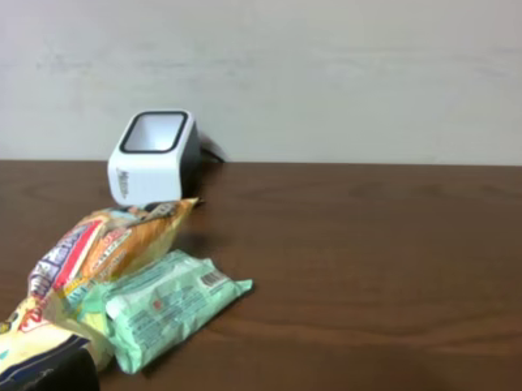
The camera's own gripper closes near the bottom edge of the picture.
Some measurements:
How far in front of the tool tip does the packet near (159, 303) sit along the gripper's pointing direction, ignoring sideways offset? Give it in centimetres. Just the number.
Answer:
18.8
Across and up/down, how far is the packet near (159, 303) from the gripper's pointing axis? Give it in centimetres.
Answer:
left: 10.7 and down: 10.8
